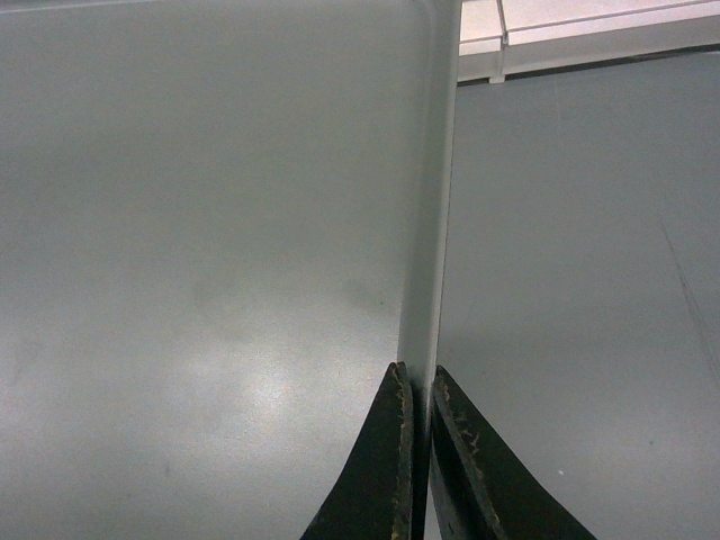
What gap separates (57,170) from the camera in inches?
5.68

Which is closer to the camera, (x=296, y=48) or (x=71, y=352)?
(x=71, y=352)

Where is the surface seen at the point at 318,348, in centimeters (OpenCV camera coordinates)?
(-1.2, 1.7, 11.0)

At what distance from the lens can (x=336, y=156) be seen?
13.0 centimetres

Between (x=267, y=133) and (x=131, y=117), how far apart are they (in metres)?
0.05

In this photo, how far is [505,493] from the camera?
0.211 ft

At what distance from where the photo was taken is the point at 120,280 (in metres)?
0.12

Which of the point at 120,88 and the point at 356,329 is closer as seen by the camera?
the point at 356,329

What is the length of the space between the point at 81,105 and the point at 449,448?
6.31 inches

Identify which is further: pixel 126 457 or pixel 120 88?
pixel 120 88

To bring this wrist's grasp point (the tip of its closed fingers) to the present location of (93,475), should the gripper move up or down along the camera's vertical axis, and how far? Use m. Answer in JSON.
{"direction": "down", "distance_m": 0.025}

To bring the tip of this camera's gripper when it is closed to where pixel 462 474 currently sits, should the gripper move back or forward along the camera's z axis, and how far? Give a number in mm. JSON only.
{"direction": "back", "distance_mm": 28}

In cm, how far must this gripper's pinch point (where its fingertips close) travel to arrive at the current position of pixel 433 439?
1.7

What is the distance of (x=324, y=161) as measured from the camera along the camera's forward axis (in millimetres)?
130

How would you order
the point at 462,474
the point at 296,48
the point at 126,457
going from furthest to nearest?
1. the point at 296,48
2. the point at 126,457
3. the point at 462,474

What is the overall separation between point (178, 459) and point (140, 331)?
3.5cm

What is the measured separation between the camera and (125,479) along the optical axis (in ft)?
0.35

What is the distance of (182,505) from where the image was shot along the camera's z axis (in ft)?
0.34

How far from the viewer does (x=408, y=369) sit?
0.10m

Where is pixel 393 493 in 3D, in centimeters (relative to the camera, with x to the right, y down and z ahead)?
(0.4, 3.0, 6.4)

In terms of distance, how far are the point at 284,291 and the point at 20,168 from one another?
10.6 centimetres

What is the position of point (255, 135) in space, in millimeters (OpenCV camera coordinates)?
(-34, -43, 137)

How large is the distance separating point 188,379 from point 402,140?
8.6cm

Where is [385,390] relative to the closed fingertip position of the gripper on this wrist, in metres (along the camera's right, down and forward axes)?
(-0.006, -0.002, -0.017)

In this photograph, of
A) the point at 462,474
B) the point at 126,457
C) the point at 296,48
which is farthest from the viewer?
the point at 296,48

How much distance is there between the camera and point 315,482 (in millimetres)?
100

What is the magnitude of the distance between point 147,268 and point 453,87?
0.10 m
